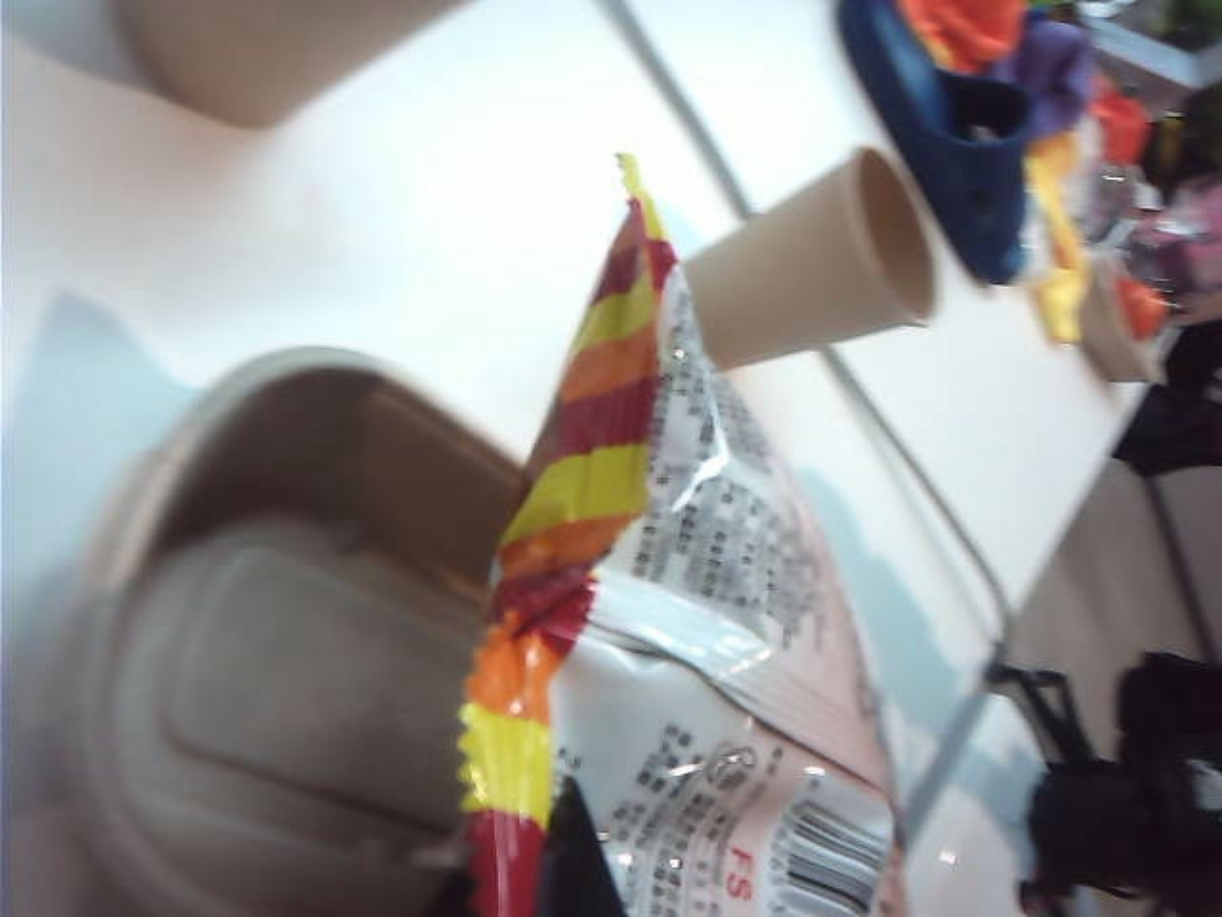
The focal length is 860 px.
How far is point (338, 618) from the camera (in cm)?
22.5
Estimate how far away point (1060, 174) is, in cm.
91.8
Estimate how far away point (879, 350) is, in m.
0.539
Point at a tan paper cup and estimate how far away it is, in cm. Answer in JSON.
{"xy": [833, 266], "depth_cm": 31.5}
